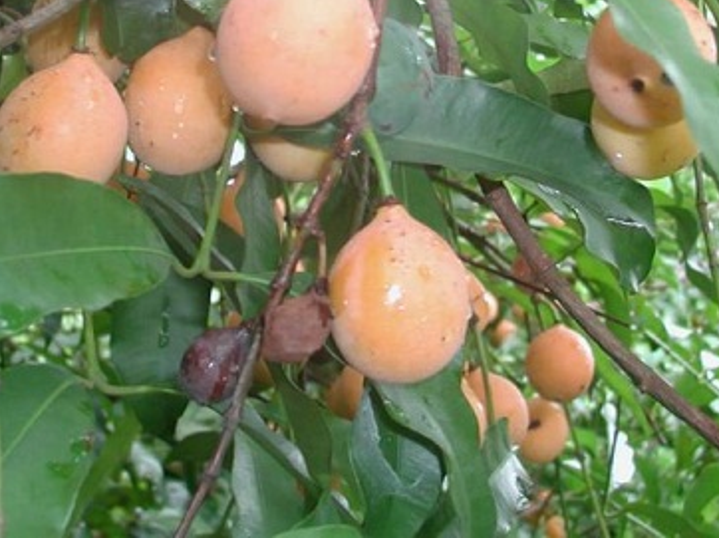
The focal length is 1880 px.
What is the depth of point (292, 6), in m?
0.40
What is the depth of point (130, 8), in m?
0.48
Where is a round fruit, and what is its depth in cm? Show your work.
Location: (398, 298)
Edges: (390, 203), (404, 382)
Apparent size = √((404 − 390)² + (382 − 203)²) = 180 px
True size ≈ 3.9 cm
Depth = focal length × true size / apparent size = 1880 × 3.9 / 180 = 40.7 cm
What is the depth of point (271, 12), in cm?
40.1
